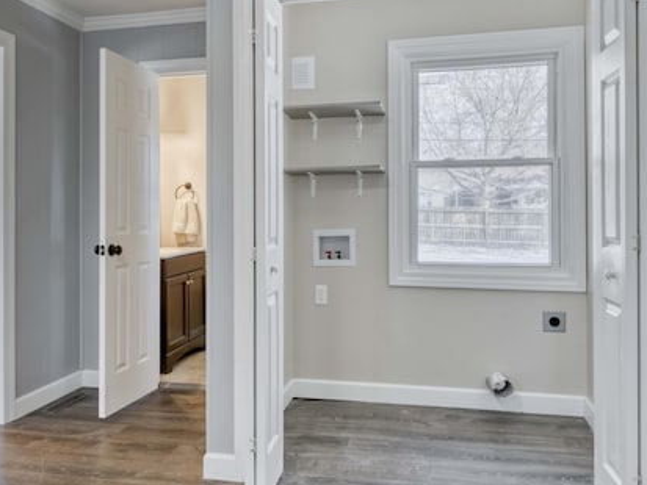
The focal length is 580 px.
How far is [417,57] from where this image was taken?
11.7ft

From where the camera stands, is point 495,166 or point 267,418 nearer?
point 267,418

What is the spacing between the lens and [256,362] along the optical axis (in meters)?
2.30

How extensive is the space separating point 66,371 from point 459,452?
2.59 meters

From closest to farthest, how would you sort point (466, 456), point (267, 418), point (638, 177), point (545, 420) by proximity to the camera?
point (638, 177)
point (267, 418)
point (466, 456)
point (545, 420)

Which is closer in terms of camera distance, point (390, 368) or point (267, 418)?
point (267, 418)

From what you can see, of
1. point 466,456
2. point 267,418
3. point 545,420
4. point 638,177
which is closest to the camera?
point 638,177

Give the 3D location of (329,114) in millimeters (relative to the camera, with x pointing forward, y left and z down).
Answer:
(3584, -37, -800)

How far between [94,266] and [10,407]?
3.50ft

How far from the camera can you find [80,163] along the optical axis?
3963mm

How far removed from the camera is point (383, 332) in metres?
3.69

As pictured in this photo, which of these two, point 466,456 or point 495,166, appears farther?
point 495,166

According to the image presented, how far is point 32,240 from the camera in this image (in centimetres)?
351

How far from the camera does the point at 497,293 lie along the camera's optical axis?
3.56 meters

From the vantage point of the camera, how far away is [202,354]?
195 inches

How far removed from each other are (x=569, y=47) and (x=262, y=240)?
2308 millimetres

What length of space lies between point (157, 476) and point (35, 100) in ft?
7.78

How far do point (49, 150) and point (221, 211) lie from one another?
5.73ft

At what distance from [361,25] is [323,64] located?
0.34m

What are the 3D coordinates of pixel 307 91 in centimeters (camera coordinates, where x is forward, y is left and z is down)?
(367, 10, -97)

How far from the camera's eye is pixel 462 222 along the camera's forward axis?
363cm

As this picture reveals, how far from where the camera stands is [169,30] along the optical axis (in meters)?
3.85

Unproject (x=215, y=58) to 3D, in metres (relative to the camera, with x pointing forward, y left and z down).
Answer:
(2.55, 0.49, -0.83)
